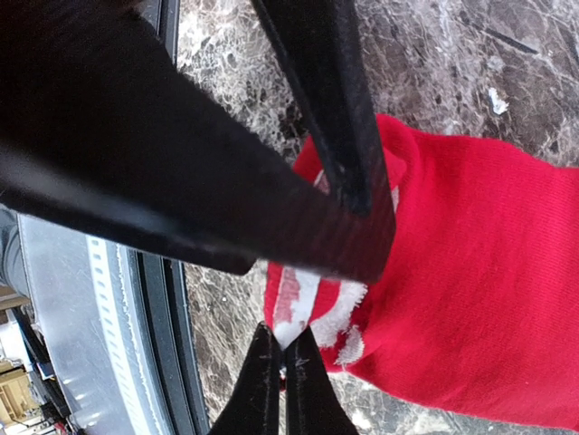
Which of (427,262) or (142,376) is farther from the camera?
(142,376)

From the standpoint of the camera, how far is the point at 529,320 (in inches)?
2.48

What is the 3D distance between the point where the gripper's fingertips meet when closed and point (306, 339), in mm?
18

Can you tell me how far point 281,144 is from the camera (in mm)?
112

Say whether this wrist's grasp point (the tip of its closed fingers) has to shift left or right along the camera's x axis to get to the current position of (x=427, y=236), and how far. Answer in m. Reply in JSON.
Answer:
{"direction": "right", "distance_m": 0.040}

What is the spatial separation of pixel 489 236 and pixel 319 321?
5.4 centimetres

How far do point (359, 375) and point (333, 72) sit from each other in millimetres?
94

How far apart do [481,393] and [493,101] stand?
0.088 metres

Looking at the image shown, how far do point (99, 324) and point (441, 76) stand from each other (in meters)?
0.291

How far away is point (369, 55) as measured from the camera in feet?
0.292

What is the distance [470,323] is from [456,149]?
0.162 feet

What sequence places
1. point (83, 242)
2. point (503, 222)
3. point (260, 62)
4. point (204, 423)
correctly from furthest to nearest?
1. point (83, 242)
2. point (204, 423)
3. point (260, 62)
4. point (503, 222)

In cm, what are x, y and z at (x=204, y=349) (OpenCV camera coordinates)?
(-4.1, 7.1, 15.4)

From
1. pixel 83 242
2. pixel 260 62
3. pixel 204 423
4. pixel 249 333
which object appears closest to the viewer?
pixel 260 62

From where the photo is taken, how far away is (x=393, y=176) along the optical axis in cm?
8.0

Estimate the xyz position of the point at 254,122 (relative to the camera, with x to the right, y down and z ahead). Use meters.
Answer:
(-0.010, -0.037, 0.118)

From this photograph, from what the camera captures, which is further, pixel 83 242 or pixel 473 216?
pixel 83 242

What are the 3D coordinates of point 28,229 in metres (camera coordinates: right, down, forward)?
(-0.387, 0.017, 0.368)

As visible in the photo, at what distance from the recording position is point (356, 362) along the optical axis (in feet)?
0.308

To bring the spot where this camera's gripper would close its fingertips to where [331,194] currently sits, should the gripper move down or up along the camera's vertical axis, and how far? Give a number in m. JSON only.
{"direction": "up", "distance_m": 0.034}

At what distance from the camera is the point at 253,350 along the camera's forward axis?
0.061m

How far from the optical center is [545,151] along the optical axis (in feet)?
0.209

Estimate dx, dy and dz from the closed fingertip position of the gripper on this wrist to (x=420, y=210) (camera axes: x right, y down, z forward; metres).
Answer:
(0.038, -0.032, 0.000)

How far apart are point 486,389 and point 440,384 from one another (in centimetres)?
1.5

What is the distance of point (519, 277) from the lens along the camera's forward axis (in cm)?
6.5

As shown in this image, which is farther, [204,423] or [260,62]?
[204,423]

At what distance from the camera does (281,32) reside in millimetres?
38
